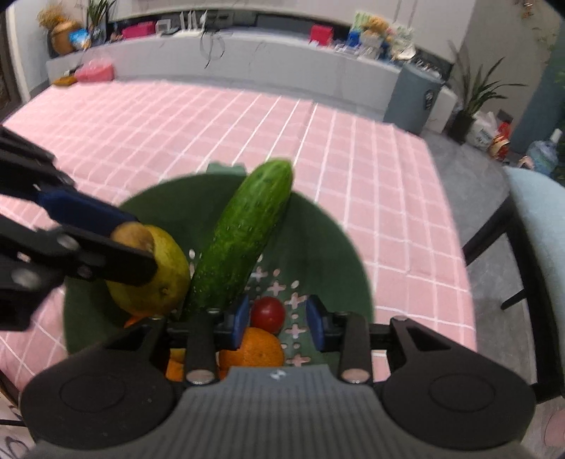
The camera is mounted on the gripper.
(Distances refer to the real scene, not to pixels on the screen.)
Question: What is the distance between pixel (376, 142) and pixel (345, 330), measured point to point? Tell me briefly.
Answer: Around 16.0 inches, point to point.

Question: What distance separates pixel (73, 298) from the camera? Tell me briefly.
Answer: Roughly 5.0 inches from the viewpoint.

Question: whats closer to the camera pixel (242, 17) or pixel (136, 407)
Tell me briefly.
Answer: The nearer one is pixel (136, 407).

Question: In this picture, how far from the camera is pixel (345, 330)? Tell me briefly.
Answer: It's about 3.5 inches away.

